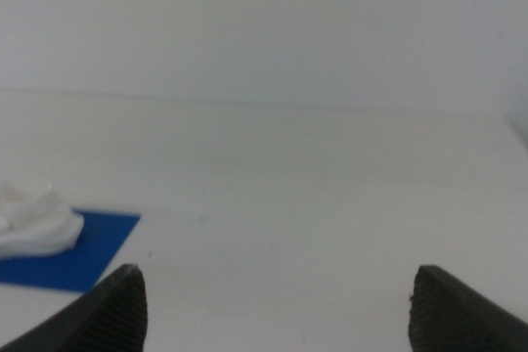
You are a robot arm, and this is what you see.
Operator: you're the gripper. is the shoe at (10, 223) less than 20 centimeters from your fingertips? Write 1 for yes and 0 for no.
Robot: 0
